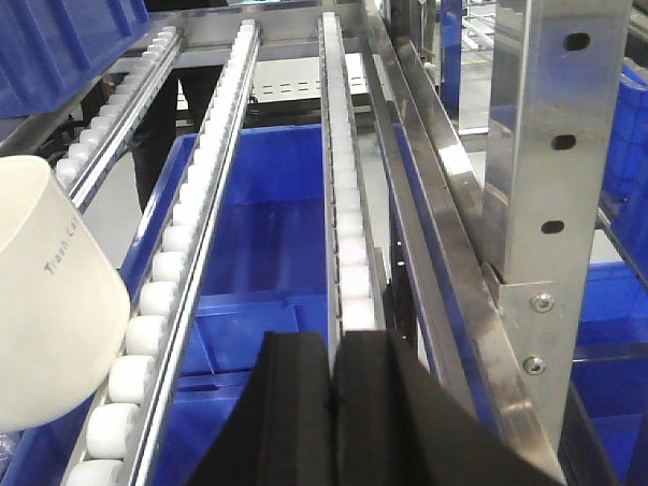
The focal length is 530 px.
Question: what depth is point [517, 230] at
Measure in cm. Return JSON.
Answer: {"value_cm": 29.4}

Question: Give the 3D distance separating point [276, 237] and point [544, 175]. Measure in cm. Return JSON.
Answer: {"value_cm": 70.6}

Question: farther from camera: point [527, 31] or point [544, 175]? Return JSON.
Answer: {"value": "point [544, 175]"}

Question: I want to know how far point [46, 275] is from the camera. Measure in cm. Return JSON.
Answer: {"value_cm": 27.3}

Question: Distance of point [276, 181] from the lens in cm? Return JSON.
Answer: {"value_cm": 101.8}

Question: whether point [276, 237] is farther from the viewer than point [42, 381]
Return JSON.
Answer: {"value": true}

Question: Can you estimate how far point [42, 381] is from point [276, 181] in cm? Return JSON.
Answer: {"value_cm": 76.1}

